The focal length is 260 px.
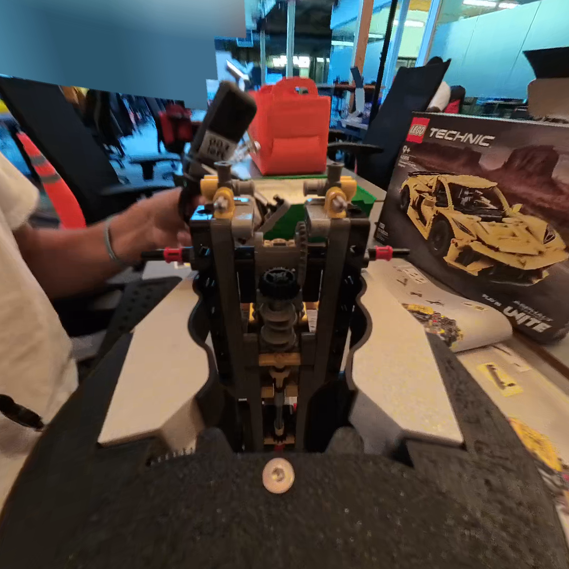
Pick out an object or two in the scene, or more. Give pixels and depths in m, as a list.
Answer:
- dark grey chassis (276, 279): 0.112 m

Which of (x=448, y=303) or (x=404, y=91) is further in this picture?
(x=404, y=91)

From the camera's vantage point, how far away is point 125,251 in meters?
0.355

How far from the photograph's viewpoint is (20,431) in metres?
0.243

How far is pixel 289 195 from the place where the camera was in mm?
743

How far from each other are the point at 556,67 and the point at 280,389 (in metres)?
2.136

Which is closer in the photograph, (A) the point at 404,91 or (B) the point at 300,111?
(B) the point at 300,111

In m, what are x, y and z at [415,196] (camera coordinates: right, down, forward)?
(0.263, -0.176, 0.537)

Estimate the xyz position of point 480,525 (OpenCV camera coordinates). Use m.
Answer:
(0.033, 0.040, 0.042)

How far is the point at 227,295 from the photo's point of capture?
0.115m

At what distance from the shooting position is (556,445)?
0.886 feet

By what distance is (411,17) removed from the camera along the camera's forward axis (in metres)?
5.166

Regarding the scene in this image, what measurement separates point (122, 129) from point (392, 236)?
4.724 m

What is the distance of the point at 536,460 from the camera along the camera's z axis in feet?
0.847

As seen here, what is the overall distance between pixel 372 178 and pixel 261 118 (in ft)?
1.875

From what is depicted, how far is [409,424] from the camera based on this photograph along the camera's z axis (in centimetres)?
6.1

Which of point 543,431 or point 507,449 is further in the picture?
point 543,431

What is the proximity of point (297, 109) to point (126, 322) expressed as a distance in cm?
95.4
